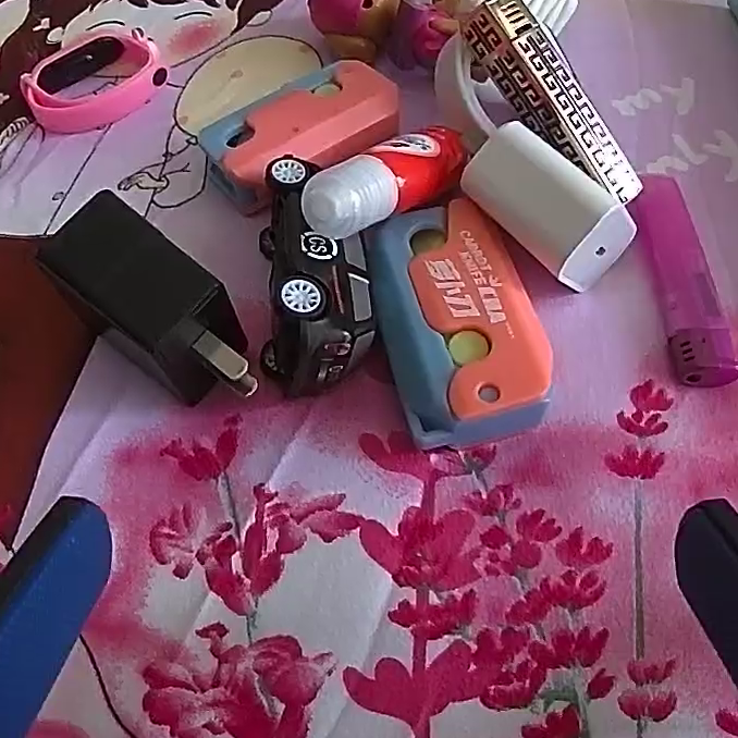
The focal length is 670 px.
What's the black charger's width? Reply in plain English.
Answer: The black charger is approximately 2.7 centimeters in width.
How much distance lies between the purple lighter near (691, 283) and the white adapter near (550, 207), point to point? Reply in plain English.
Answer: Between the purple lighter and the white adapter, the distance is 5.6 centimeters.
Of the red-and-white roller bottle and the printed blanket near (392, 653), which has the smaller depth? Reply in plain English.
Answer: Weighing the red-and-white roller bottle against the printed blanket for camera distance, the nearer is the printed blanket.
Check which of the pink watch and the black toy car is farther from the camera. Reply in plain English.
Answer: Looking at the pink watch and the black toy car, the one further back is the pink watch.
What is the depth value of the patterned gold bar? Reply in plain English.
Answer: In camera coordinates, the patterned gold bar has a depth of 19.8 centimeters.
